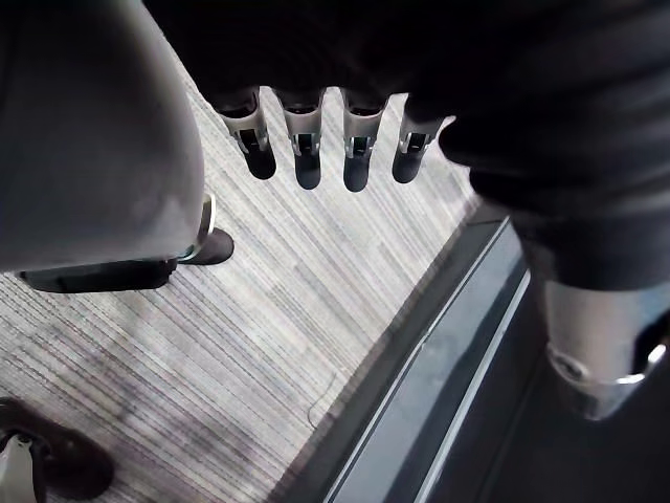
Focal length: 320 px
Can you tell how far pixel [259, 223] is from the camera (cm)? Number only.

58.5

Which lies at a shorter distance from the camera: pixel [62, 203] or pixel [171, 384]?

pixel [62, 203]

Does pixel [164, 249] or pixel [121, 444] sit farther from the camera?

pixel [121, 444]

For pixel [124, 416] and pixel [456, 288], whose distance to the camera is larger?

pixel [456, 288]

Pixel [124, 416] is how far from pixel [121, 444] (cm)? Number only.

4.0

